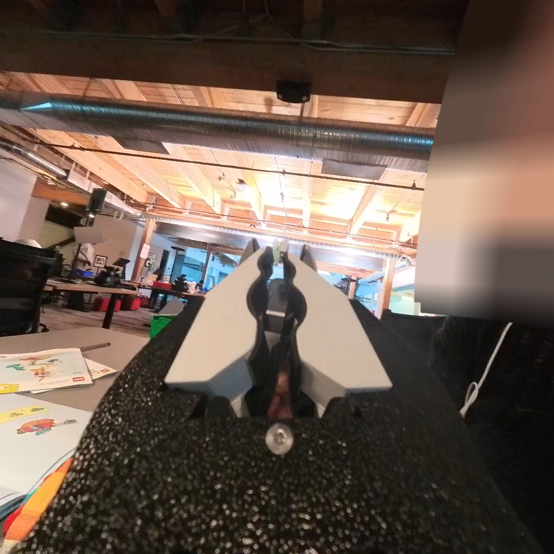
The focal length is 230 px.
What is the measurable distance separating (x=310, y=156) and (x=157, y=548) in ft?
9.47

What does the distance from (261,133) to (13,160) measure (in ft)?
19.00

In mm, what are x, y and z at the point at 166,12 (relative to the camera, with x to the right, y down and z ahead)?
(-935, -2235, 1964)

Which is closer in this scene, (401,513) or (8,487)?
(401,513)

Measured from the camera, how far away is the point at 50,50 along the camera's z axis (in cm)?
233.7

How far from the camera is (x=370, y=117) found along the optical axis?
290.1 centimetres

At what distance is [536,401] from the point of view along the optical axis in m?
0.17

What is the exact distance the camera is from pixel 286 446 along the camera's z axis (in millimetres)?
51

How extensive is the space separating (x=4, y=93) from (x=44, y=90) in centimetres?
54.4

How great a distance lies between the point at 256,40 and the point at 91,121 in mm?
2160

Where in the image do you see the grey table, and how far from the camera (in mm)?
(60, 338), 575 mm

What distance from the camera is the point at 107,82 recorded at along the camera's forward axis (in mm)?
2802

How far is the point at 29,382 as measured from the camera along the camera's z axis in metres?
0.35

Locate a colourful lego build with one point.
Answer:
(41, 501)

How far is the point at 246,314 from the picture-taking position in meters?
0.09

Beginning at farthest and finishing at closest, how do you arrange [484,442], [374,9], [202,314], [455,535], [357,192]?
[357,192] → [374,9] → [484,442] → [202,314] → [455,535]

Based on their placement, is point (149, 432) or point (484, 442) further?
point (484, 442)

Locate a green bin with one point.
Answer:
(160, 325)

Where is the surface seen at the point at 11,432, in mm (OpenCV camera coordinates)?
(-267, 156, 234)

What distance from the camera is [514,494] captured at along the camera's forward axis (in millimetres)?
161
